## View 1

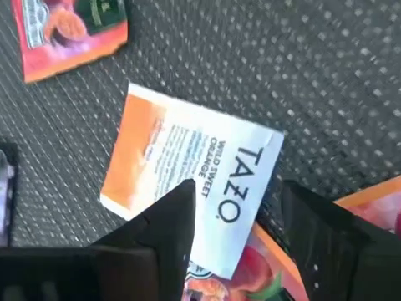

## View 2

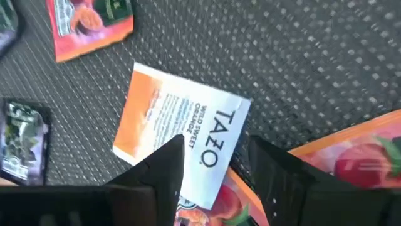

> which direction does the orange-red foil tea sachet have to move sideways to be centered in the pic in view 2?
right
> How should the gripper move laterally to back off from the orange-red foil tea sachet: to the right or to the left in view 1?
right
